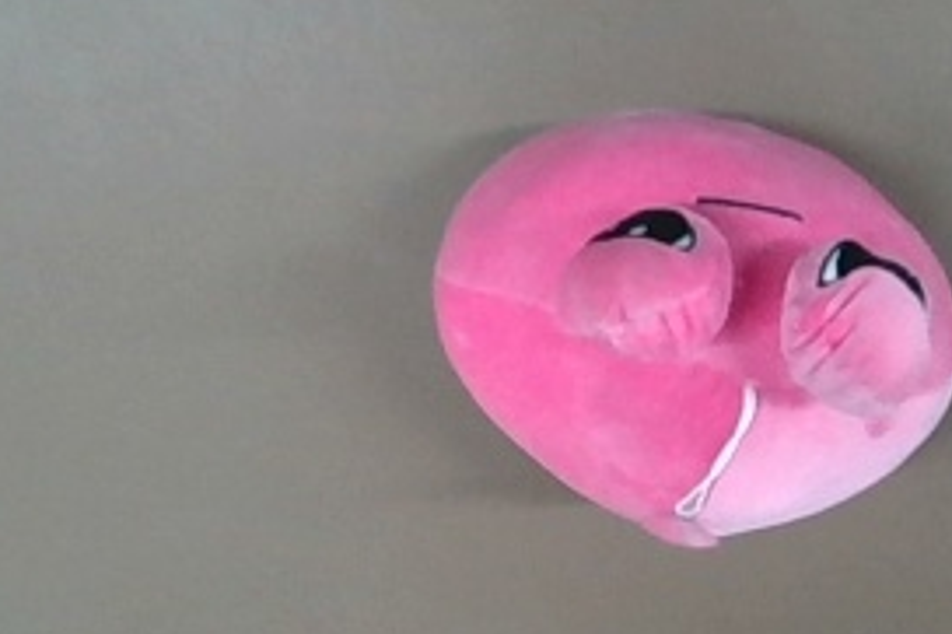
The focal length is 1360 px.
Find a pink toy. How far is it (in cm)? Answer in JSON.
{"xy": [687, 309], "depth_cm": 38.1}
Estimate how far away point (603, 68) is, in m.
0.56
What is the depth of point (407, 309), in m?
0.58
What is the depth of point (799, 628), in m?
0.59
